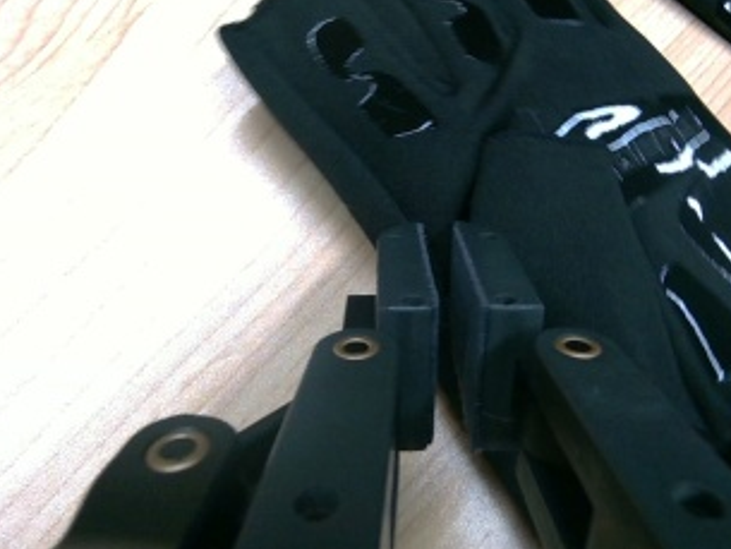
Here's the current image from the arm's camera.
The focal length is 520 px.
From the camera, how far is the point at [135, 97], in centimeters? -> About 12.2cm from the camera.
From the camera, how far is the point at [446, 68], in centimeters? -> About 12.4cm from the camera.
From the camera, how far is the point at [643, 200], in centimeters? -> About 11.7cm from the camera.
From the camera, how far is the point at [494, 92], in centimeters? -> About 12.3cm from the camera.
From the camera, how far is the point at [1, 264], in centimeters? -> About 10.7cm from the camera.
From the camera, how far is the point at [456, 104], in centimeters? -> About 12.0cm from the camera.
